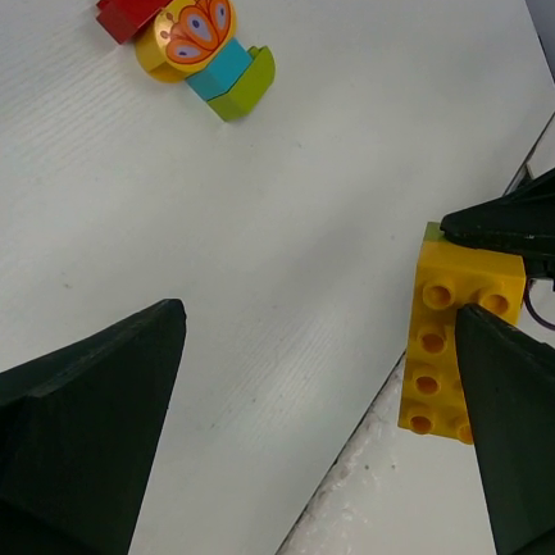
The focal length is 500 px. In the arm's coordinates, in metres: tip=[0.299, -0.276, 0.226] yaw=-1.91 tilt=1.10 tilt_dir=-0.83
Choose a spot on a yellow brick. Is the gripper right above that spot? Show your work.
Yellow brick: pixel (456, 276)
Spot straight below the gripper: (98, 289)
Error right in the image ~ 0.026 m
Error up in the image ~ 0.011 m
Image right, in the arm's axes = (cos(yaw), sin(yaw)) = (cos(-1.91), sin(-1.91)) = (-0.333, -0.943)
Image up, in the arm's axes = (-sin(yaw), cos(yaw)) = (0.943, -0.333)
Move = error right * image right + error up * image up = 0.026 * (-0.333, -0.943) + 0.011 * (0.943, -0.333) = (0.002, -0.028) m
New position = tip + move = (0.299, -0.276) + (0.002, -0.028) = (0.301, -0.304) m
Length of the move = sqrt(0.002**2 + (-0.028)**2) = 0.028 m
Lined up (within 0.02 m)? 0.028 >= 0.02, so no
